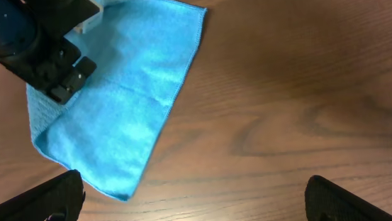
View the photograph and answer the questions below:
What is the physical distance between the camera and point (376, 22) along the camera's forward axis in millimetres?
302

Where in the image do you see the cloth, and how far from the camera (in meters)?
(138, 87), 0.337 meters

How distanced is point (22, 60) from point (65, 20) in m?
0.067

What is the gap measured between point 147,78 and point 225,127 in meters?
0.134

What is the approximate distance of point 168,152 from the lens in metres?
0.316

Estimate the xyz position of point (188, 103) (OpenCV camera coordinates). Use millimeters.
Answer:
(-10, -10, 323)

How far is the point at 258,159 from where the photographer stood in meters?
0.296

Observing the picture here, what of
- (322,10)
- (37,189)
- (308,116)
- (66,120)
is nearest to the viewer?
(37,189)

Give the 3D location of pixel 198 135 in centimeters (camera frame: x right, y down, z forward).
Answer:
(0.4, 3.4, 31.3)

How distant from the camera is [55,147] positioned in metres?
0.341

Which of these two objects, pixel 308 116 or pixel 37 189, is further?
pixel 308 116

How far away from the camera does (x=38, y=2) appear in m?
0.241

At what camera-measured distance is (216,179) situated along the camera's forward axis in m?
0.300

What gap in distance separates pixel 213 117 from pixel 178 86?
2.63 inches

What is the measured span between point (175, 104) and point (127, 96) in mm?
75

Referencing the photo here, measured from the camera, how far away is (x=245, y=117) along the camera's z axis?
0.307 m

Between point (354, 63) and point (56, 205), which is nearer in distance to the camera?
point (56, 205)

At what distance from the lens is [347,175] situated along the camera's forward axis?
0.276 m
